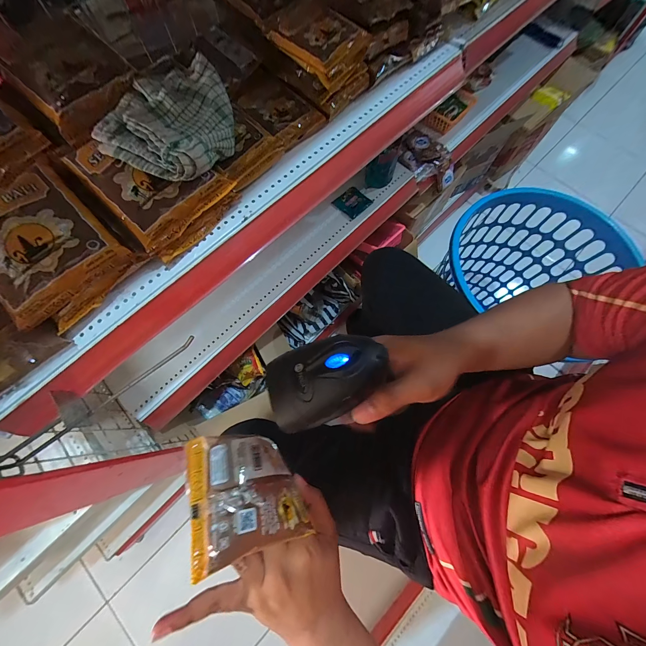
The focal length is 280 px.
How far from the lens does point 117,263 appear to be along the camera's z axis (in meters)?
0.333

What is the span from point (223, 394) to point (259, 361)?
0.170 m

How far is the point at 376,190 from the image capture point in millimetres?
746

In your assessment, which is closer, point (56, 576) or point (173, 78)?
point (173, 78)

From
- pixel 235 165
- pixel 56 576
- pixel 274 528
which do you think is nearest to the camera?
pixel 274 528

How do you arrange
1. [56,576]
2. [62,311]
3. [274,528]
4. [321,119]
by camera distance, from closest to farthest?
[274,528]
[62,311]
[321,119]
[56,576]

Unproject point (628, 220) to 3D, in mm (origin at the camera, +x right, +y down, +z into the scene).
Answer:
(1422, -476, 1320)

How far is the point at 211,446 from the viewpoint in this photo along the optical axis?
9.46 inches

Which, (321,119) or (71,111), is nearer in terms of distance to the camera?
(71,111)

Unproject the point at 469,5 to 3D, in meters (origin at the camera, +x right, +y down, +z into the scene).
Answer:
(0.261, -0.568, 0.507)

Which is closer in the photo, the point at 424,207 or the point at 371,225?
the point at 371,225

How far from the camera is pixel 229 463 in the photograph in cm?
23.5

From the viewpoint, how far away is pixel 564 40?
1.041 m

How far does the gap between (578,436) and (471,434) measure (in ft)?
0.534

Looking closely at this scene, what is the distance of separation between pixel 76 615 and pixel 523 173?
2849 mm

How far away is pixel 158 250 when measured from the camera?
345 mm

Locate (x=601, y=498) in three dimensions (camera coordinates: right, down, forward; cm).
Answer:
(21.0, 13.2, 21.3)

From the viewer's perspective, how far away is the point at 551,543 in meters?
0.231

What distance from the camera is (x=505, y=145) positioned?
1083 mm

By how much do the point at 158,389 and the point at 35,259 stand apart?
358 mm

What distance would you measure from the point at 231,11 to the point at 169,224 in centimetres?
35.5

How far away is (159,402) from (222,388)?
0.237 metres

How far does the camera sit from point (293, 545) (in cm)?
24.9
